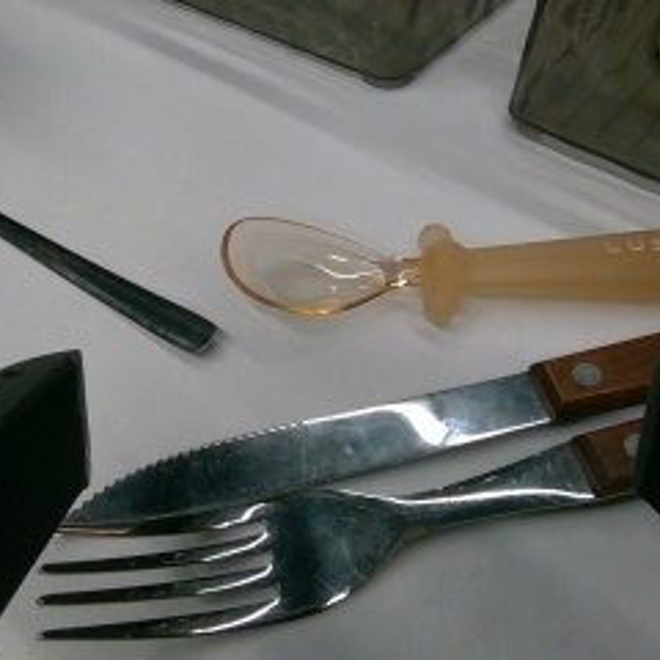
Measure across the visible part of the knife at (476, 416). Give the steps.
True size ≈ 1.2 cm
Edge pixels: (470, 387), (482, 438)
Size in pixels = √((482 − 470)² + (438 − 387)²) = 52 px
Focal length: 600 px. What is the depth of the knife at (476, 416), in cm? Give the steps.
Distance from the camera = focal length × true size ÷ size in pixels = 600 × 1.2 ÷ 52 = 13.8 cm
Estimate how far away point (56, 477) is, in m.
0.072
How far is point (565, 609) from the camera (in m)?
0.109
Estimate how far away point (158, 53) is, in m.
0.231
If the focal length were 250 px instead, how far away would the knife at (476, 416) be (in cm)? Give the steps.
Distance from the camera = focal length × true size ÷ size in pixels = 250 × 1.2 ÷ 52 = 5.8 cm
